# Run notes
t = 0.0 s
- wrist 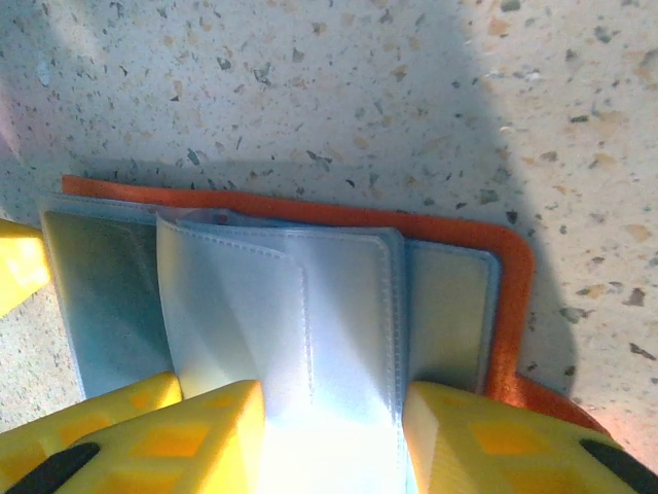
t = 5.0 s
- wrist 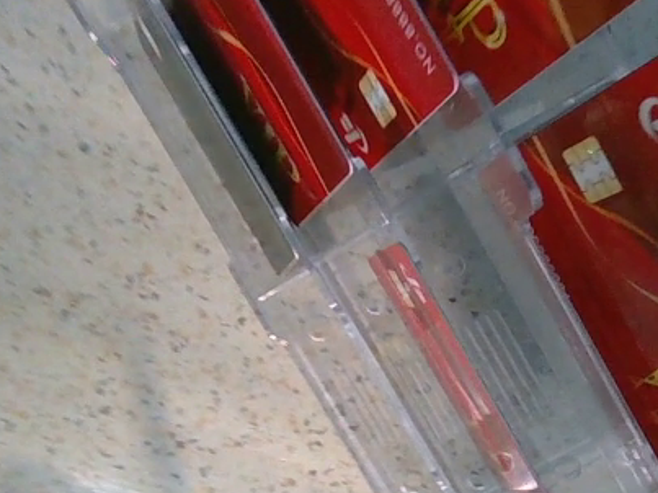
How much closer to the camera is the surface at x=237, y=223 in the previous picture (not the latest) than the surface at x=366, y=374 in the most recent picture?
4.2in

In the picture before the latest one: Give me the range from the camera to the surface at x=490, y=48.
2.7in

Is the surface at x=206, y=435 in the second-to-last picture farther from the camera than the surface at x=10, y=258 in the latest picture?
no

